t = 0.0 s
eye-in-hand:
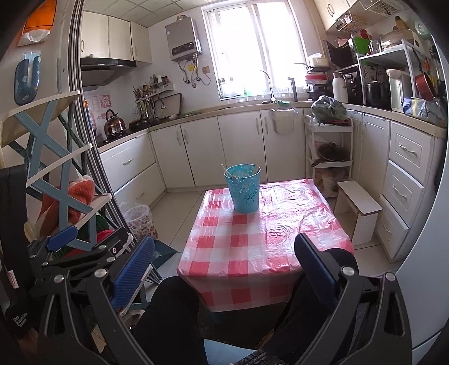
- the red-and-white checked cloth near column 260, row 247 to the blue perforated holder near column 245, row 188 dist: 0.212 m
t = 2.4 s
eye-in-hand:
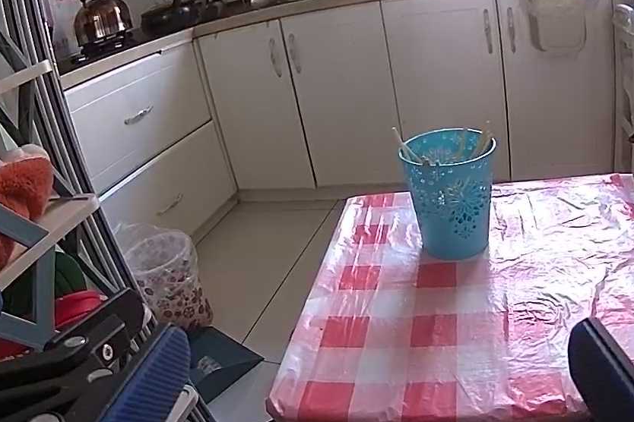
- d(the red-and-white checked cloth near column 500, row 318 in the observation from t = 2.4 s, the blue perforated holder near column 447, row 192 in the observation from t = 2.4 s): 0.178 m
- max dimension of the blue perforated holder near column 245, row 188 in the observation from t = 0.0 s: 0.196 m
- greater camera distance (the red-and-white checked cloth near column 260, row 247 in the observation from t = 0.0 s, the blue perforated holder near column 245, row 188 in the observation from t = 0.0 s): the blue perforated holder
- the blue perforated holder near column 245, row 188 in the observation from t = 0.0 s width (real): 0.115 m
